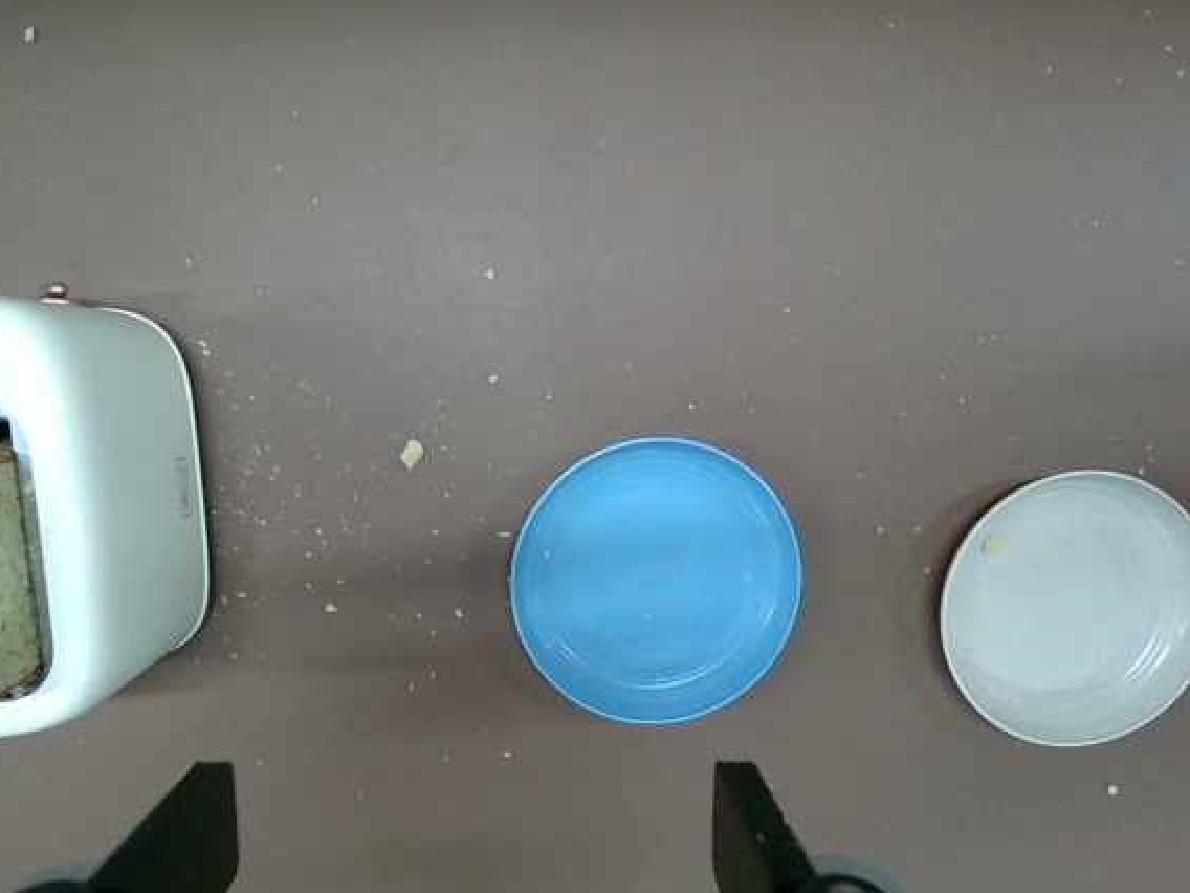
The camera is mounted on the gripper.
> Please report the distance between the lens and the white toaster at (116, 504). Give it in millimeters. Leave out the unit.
421
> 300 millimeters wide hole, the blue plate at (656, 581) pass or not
Yes
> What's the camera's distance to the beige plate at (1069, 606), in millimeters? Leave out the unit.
578
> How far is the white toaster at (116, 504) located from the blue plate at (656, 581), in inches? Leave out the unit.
13.5
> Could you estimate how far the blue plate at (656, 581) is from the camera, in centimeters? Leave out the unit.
56.6
